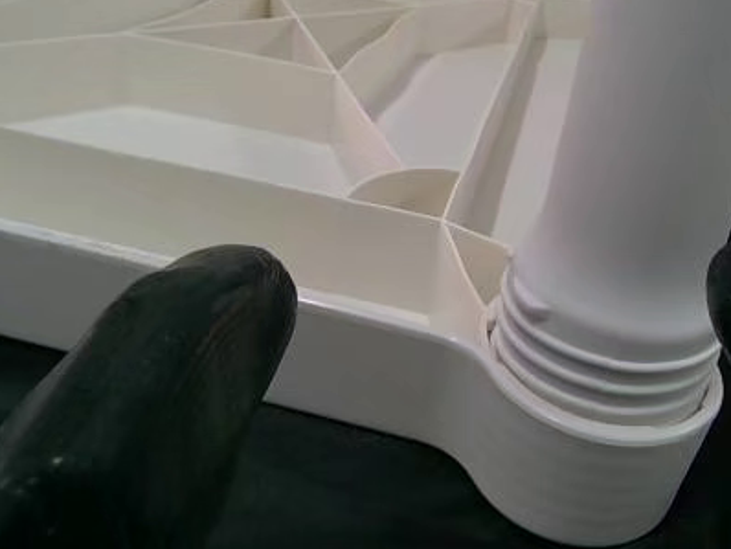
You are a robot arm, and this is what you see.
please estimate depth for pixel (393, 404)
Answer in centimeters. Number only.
18.9

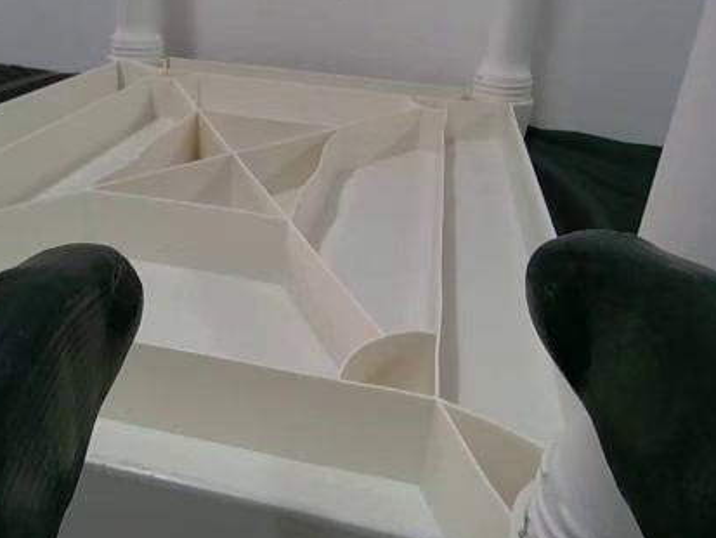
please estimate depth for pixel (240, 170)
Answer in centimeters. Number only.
37.0

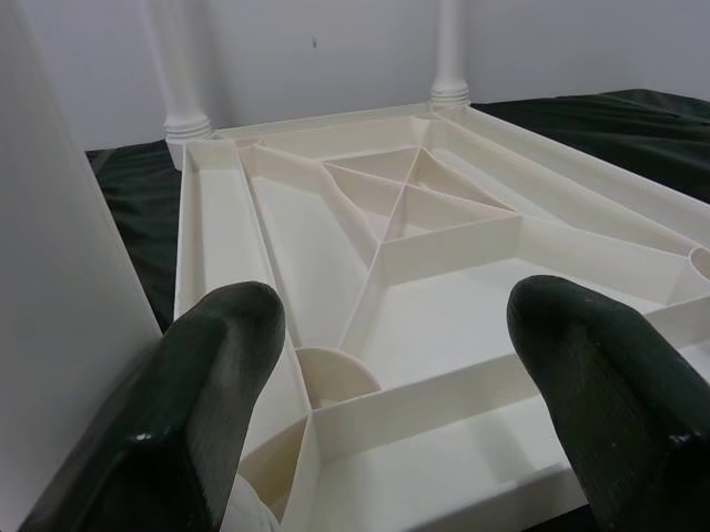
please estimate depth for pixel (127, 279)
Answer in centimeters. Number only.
6.9

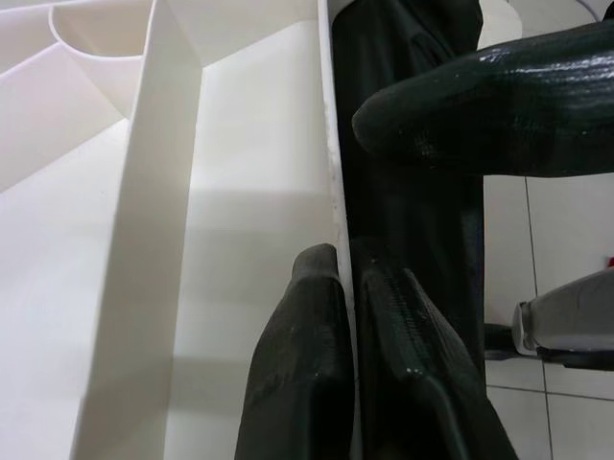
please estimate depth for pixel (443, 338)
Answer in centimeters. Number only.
6.0

